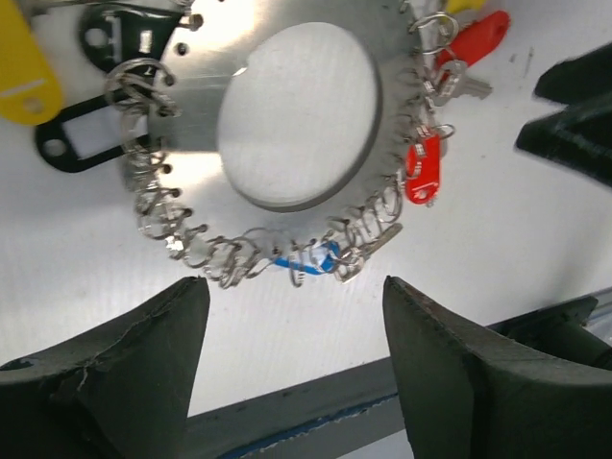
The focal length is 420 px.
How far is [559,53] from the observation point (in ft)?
0.96

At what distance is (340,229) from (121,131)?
13.5 cm

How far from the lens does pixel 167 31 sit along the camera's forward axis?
0.16m

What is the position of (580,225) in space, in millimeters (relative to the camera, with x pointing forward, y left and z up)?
(436, -283, 4)

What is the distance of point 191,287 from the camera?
129 millimetres

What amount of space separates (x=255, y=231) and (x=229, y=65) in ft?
0.28

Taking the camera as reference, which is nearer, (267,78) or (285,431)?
(267,78)

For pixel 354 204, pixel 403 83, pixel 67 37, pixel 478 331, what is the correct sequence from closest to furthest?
pixel 478 331, pixel 67 37, pixel 403 83, pixel 354 204

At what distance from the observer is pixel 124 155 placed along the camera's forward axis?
0.17 metres

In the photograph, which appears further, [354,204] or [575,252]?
[575,252]

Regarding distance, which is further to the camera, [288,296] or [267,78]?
[288,296]

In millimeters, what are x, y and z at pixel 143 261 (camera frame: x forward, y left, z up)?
(197, 77, -15)

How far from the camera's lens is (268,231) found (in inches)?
8.94

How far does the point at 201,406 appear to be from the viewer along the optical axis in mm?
264

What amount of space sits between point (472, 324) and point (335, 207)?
150mm

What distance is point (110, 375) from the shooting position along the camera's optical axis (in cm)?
7.4

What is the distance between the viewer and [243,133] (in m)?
0.19

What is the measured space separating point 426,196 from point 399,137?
0.05 m

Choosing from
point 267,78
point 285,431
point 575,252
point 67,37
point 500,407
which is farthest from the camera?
point 575,252

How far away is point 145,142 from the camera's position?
17.2 centimetres

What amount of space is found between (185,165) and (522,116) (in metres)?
0.24

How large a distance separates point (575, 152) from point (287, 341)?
0.19m

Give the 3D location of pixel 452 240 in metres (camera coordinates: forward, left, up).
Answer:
(0.324, -0.112, -0.008)
